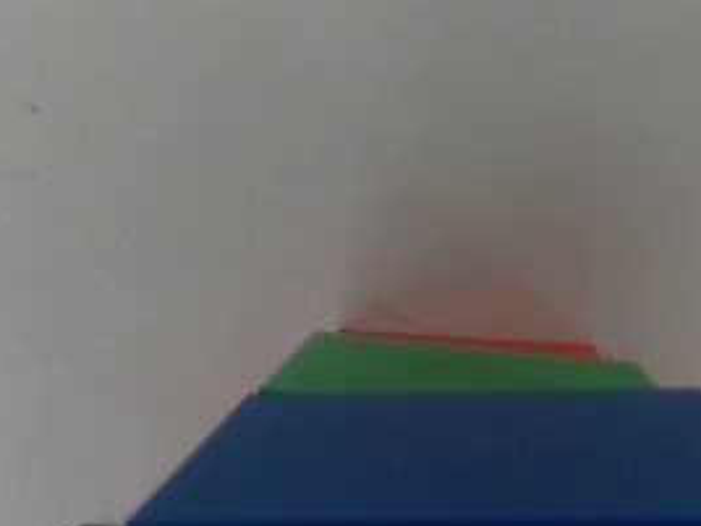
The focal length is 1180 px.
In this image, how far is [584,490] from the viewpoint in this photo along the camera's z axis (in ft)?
0.336

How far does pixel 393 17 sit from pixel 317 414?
0.109m

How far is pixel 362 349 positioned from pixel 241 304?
2.6 cm

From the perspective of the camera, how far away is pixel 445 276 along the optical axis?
0.226m

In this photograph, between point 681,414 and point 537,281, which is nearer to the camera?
point 681,414

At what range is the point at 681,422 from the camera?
0.133m

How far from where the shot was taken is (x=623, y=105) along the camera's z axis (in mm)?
224

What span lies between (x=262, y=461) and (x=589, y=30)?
13.6 centimetres

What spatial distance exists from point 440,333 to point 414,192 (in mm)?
28

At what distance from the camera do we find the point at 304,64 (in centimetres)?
22.6

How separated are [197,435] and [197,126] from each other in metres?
0.060

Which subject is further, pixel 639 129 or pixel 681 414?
pixel 639 129

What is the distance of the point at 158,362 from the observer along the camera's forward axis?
0.754ft

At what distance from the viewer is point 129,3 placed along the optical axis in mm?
228

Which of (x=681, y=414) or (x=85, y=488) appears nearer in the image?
(x=681, y=414)

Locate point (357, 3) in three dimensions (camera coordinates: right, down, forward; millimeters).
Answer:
(1, -49, 225)

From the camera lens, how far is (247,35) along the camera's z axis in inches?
8.92

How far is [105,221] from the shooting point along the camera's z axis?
0.752 ft

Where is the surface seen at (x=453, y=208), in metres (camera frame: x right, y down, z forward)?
(0.020, -0.011, 0.226)

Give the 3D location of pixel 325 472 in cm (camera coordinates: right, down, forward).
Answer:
(-0.2, 1.9, 10.9)
